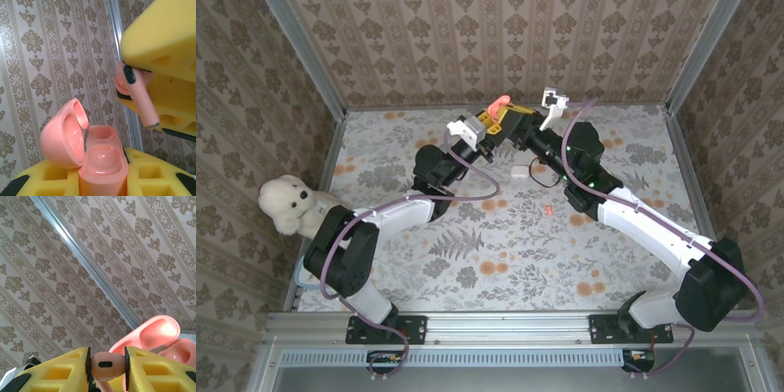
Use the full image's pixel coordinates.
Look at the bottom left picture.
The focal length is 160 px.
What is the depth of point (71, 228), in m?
0.732
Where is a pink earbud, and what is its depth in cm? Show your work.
Location: (105, 364)
Edges: (91, 371), (124, 371)
Size in pixels = 124 - 91 = 33 px
True size ~ 1.8 cm
Distance from the camera = focal length * true size / size in pixels = 160 * 1.8 / 33 = 8.7 cm
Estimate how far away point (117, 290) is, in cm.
81.4
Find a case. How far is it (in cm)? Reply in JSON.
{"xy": [166, 341], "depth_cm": 11.4}
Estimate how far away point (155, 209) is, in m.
0.446
